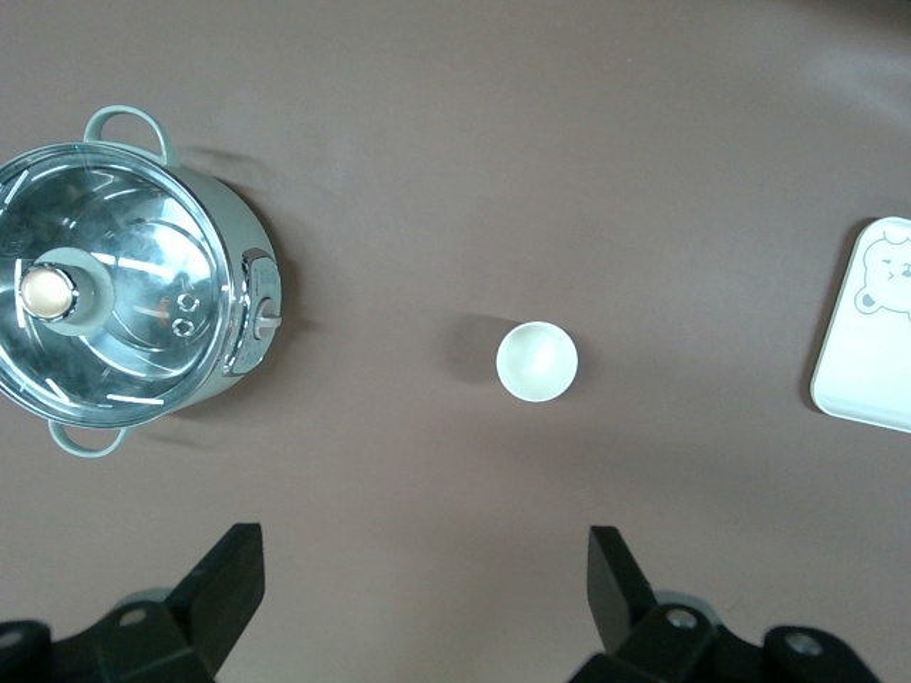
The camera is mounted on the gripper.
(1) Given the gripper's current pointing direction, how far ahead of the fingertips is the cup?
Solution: 37.6 cm
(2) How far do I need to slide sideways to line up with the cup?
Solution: right: 8.3 cm
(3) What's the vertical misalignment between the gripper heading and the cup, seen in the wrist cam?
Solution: up: 2.1 cm
